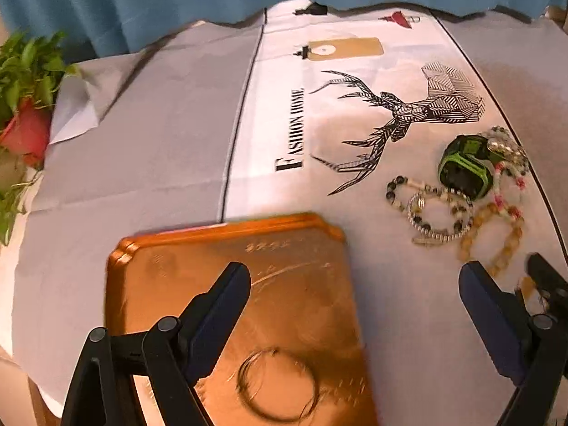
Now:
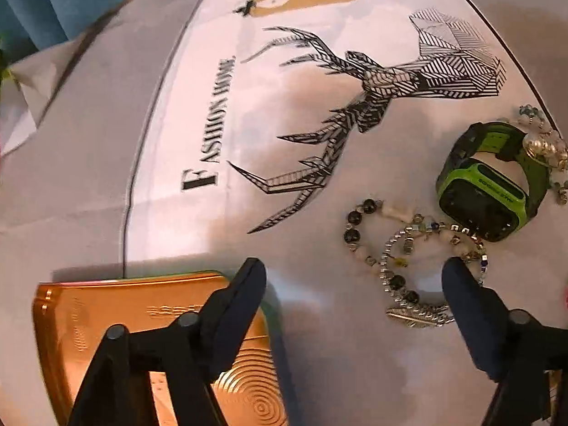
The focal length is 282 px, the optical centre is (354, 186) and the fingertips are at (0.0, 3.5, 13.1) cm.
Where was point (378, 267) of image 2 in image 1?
[406, 212]
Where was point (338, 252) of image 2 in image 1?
[382, 204]
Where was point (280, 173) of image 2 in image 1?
[346, 161]
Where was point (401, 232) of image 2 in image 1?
[418, 194]
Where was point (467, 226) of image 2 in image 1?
[455, 190]
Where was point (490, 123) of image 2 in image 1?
[469, 135]
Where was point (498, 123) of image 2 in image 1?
[474, 135]
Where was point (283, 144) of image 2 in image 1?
[345, 145]
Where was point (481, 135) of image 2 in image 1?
[463, 142]
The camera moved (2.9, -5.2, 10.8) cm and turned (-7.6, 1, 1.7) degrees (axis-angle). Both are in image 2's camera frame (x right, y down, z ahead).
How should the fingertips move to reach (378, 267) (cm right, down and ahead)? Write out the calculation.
Same point in image 1: (406, 212)
Lens distortion: small
Without the rotation = (406, 212) rotated by (7.6, -1, -1.7) degrees = (401, 173)
Disparity in y = 173 - 267 = -94 px
Pixels from centre = 173 - 186 = -13 px
Depth = (focal length · move down - pixels from centre · move ahead) / disparity = (282 · (-5.2) - (-13) · 10.8) / (-94) = (-1466.4 - (-140.4)) / (-94) = -1326 / (-94) = 14.1 cm
Right of the camera ≈ 1.2 cm
Down from the camera ≈ 4.2 cm
Offset = (right, down, depth) - fingertips = (1.2, 4.2, 14.1) - (0.0, 3.5, 13.1) = (1.2, 0.7, 1.0) cm
Would the fingertips close on that exact spot? maybe
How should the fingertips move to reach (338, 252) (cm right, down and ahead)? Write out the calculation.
Same point in image 1: (382, 204)
Lens distortion: small
Without the rotation = (382, 204) rotated by (7.6, -1, -1.7) degrees = (377, 166)
Disparity in y = 166 - 252 = -86 px
Pixels from centre = 166 - 186 = -20 px
Depth = (focal length · move down - pixels from centre · move ahead) / disparity = (282 · (-5.2) - (-20) · 10.8) / (-86) = (-1466.4 - (-216)) / (-86) = -1250.4 / (-86) = 14.5 cm
Right of the camera = (x - centre x) · depth / focal length = (338 - 354) · 14.5 / 282 = -0.8 cm
Down from the camera = (y - centre y) · depth / focal length = (252 - 186) · 14.5 / 282 = 3.4 cm
Offset = (right, down, depth) - fingertips = (-0.8, 3.4, 14.5) - (0.0, 3.5, 13.1) = (-0.8, -0.1, 1.4) cm
Would the fingertips close on that exact spot? maybe
